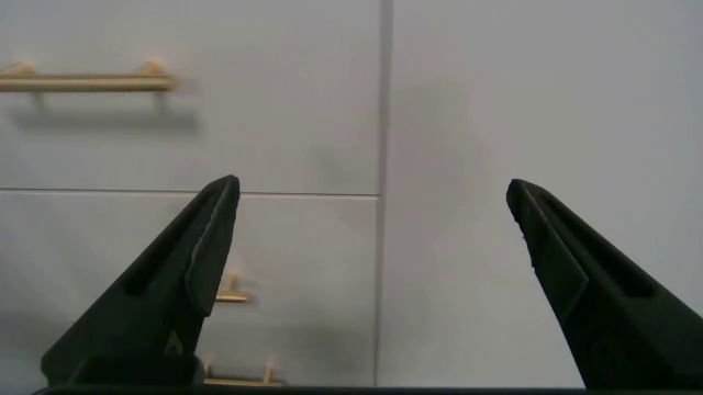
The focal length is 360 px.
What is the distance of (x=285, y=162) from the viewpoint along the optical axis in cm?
26.7

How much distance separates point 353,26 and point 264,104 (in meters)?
0.075

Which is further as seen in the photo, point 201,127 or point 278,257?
point 278,257

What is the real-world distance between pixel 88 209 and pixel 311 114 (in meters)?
0.221

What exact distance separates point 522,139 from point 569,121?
0.030 meters

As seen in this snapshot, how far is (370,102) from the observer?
0.761 ft

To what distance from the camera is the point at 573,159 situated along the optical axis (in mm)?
257

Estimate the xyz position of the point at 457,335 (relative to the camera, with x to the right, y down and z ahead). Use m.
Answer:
(0.131, 0.171, 0.442)

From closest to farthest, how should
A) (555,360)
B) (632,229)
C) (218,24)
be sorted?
(218,24) → (632,229) → (555,360)

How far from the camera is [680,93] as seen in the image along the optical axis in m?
0.219

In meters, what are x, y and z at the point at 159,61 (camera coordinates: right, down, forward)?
(-0.115, -0.081, 0.217)

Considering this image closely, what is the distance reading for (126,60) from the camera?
0.713 feet

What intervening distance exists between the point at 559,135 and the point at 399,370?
412 mm

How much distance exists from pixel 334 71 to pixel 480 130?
104 millimetres

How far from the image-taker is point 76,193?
298 mm

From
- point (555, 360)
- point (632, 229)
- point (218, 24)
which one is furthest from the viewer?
point (555, 360)

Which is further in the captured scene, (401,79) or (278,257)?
(278,257)

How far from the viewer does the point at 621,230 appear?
1.006ft

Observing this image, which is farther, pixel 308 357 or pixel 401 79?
pixel 308 357

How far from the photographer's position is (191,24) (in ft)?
0.662

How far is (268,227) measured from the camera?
31.6cm

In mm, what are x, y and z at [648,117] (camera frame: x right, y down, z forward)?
(192, -50, 231)

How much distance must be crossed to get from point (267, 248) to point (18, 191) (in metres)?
0.209
